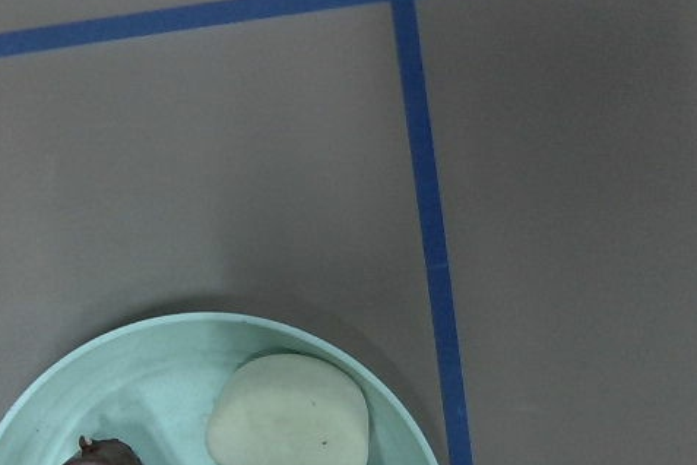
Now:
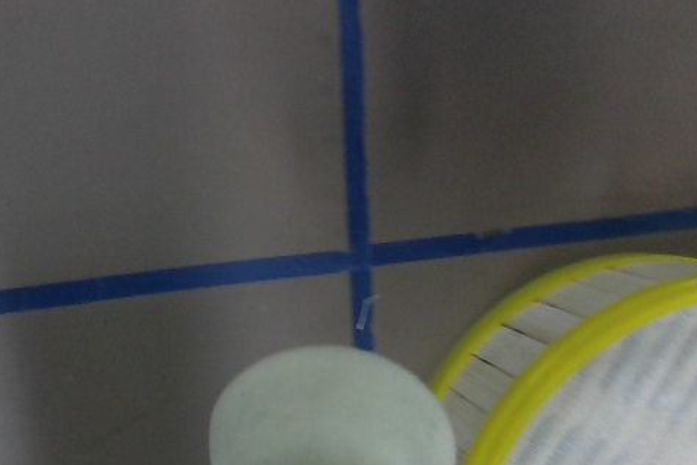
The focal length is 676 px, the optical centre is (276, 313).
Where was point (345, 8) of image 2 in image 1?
out of view
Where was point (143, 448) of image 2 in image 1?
out of view
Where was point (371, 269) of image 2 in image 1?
out of view
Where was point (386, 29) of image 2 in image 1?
out of view
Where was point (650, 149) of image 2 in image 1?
out of view
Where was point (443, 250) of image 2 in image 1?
out of view
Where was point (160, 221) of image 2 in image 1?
out of view
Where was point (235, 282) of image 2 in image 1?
out of view
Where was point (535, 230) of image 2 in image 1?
out of view
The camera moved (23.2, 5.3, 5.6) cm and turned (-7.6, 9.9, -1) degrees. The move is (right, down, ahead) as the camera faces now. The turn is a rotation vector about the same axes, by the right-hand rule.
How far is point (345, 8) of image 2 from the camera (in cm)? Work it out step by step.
In image 1: out of view, so can't triangulate
Depth by eye ≈ 27.4 cm
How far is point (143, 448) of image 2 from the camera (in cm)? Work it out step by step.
In image 1: out of view, so can't triangulate
Depth by eye ≈ 29.9 cm
